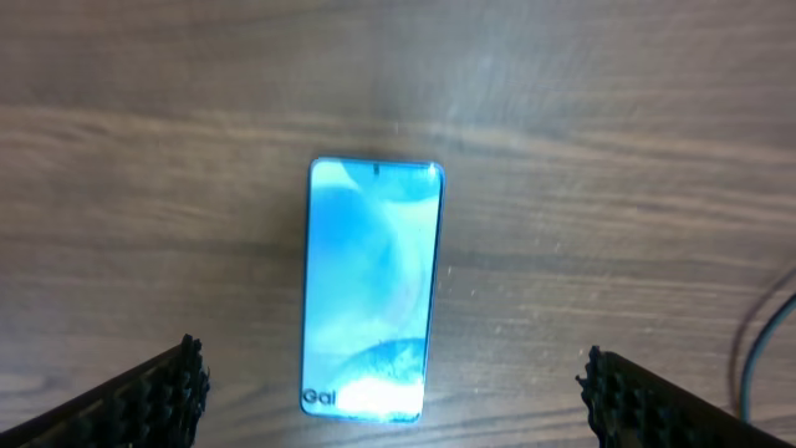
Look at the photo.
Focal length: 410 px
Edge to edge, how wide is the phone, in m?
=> about 0.072 m
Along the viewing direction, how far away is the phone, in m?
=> about 0.223 m
